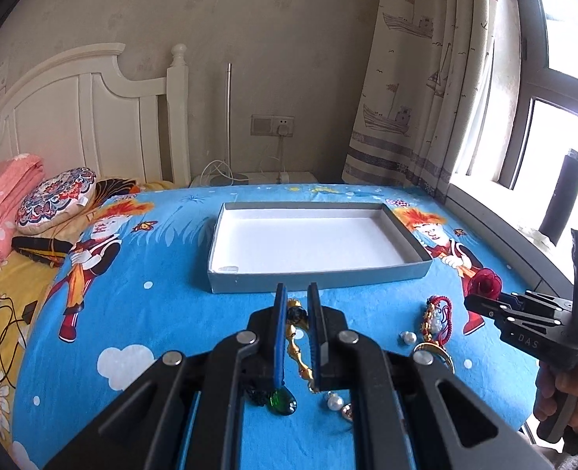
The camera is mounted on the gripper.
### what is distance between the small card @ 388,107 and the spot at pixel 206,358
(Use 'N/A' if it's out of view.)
N/A

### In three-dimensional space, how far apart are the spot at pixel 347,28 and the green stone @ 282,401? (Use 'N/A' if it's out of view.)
1187 mm.

